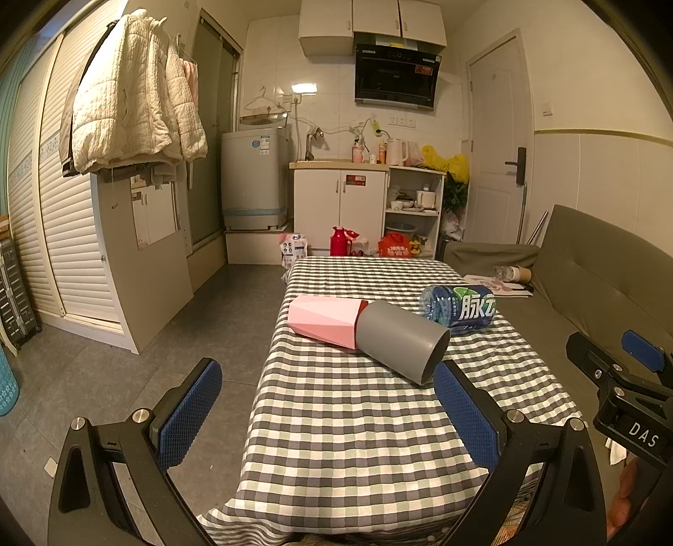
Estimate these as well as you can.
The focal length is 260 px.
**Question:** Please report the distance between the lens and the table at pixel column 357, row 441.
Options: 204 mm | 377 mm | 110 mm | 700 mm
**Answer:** 204 mm

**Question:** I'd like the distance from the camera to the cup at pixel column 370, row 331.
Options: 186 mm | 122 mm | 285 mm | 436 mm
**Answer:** 285 mm

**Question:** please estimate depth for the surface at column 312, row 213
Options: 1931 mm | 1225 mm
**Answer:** 1931 mm

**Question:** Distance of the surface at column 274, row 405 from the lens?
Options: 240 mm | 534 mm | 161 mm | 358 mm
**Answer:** 240 mm

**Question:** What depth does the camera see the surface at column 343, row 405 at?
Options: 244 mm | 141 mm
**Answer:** 244 mm

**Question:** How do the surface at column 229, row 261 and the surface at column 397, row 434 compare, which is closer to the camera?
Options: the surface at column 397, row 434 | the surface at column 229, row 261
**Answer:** the surface at column 397, row 434

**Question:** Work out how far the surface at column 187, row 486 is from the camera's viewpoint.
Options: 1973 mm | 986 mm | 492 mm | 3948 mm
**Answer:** 492 mm

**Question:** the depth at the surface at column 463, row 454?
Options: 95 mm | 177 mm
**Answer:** 177 mm

